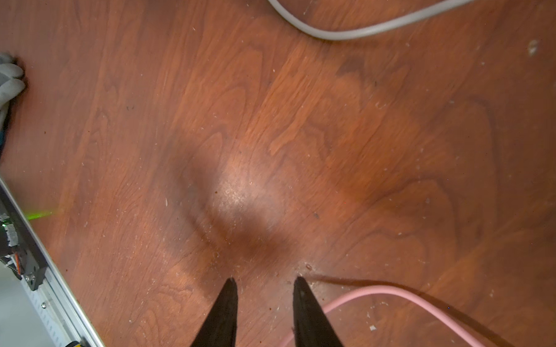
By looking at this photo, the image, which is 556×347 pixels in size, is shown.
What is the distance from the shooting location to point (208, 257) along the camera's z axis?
0.607ft

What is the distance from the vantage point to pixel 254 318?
0.576 feet

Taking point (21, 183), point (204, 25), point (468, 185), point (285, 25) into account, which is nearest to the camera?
point (468, 185)

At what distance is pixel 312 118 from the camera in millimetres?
137

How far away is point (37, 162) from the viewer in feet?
0.942

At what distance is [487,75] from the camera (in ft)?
0.346

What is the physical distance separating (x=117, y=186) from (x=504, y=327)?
1.053ft

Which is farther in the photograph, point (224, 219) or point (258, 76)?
point (224, 219)

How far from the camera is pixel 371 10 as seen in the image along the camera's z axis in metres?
0.118

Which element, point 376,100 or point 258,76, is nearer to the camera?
point 376,100

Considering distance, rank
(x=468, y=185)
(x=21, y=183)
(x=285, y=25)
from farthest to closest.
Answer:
(x=21, y=183) → (x=285, y=25) → (x=468, y=185)

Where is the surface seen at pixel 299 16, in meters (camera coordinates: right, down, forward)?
(0.013, -0.093, 0.131)

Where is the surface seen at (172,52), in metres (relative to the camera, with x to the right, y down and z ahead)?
(-0.090, -0.097, 0.170)

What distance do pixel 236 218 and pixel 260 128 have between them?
0.231 feet

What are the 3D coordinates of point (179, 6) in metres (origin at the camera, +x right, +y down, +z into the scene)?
(-0.080, -0.127, 0.162)

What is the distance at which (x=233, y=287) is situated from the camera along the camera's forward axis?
0.289ft

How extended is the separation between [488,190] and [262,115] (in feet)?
0.429

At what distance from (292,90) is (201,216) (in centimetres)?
12.5

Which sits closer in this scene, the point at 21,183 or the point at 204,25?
the point at 204,25

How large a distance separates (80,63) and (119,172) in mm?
126

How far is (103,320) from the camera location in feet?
0.888

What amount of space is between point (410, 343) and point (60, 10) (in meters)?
0.440

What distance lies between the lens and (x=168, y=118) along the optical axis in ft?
0.595
